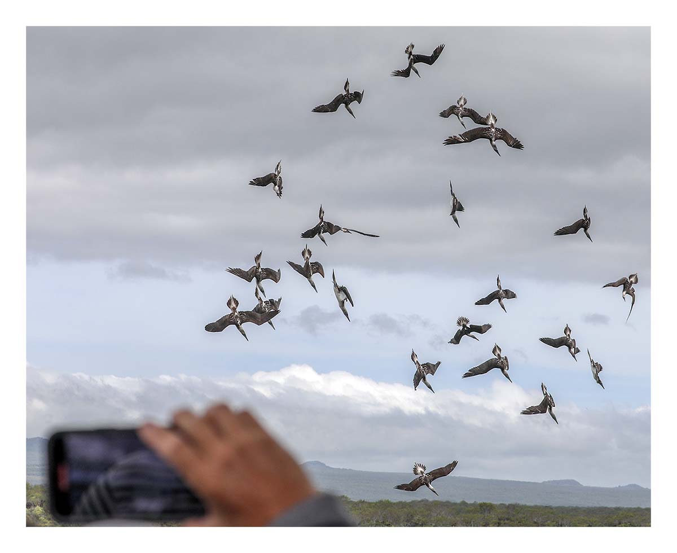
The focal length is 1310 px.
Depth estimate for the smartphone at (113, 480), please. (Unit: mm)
1002 millimetres.
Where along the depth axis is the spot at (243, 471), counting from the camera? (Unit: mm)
941 millimetres.
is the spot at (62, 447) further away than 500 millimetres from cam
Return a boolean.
True
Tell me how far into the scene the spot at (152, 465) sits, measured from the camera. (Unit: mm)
987 millimetres.
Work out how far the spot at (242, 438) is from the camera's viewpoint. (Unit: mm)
946 millimetres.
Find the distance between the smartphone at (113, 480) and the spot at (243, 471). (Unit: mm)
121 millimetres.
